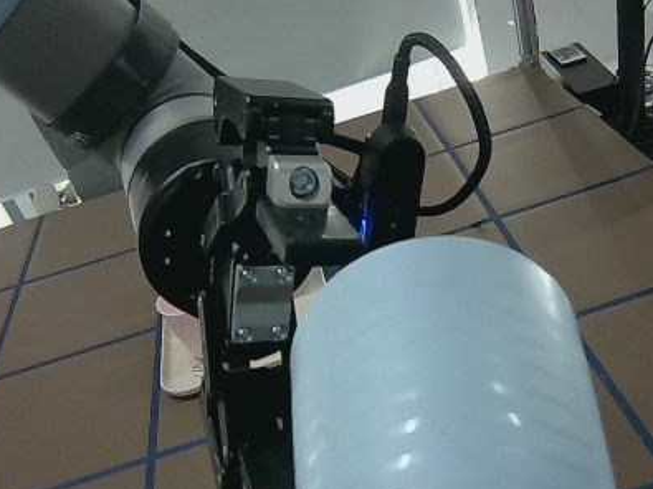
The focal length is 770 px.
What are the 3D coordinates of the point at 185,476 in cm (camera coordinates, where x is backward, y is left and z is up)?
(-81.2, 14.5, -24.1)

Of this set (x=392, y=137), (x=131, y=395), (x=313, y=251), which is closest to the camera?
(x=313, y=251)

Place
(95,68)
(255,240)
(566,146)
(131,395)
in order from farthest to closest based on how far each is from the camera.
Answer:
1. (566,146)
2. (131,395)
3. (95,68)
4. (255,240)

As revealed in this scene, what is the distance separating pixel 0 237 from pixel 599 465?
1.448 metres

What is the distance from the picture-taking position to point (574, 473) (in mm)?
128

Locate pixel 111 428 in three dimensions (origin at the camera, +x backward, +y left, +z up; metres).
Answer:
(-0.913, 0.247, -0.213)

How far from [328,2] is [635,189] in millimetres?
1304

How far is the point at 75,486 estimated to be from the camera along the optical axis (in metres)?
0.851

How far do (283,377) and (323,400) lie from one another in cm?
13.2

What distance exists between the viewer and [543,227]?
39.13 inches

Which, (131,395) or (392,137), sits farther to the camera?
(131,395)

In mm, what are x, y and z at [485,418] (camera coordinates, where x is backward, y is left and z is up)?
(-128, -27, -30)

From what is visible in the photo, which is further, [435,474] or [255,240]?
[255,240]

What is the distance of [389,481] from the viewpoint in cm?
12.4

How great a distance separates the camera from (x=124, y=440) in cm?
88.7

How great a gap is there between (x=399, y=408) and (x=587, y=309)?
30.11 inches

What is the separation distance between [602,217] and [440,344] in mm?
907

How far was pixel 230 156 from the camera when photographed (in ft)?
0.934

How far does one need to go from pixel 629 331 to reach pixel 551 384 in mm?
716

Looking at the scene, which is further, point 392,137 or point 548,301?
point 392,137

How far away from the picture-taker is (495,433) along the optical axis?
127 mm

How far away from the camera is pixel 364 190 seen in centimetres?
31.3

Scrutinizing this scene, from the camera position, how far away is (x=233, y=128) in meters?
0.248
